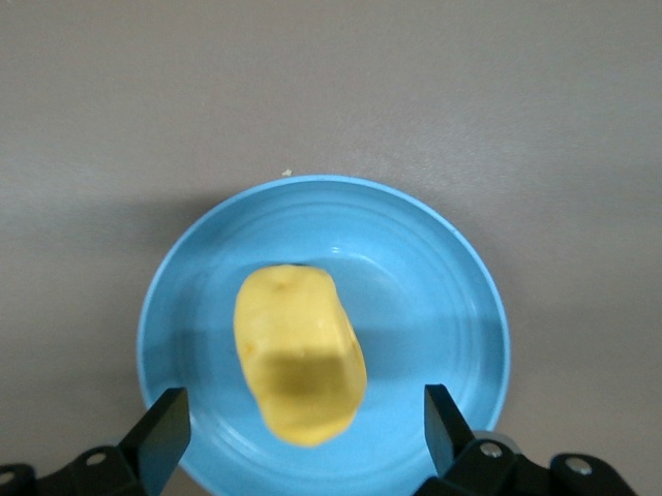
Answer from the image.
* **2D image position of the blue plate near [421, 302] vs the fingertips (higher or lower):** higher
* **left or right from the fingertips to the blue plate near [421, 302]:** right
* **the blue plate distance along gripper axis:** 6.1 centimetres
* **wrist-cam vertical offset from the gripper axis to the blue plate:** 2.4 centimetres up
